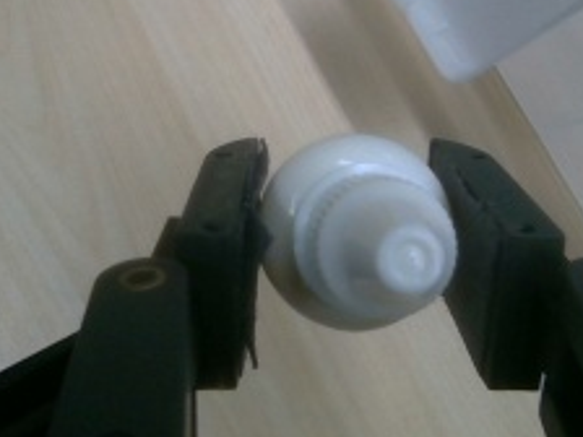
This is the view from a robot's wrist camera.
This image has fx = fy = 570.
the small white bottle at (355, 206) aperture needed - 1.0 in
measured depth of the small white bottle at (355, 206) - 3.0 in
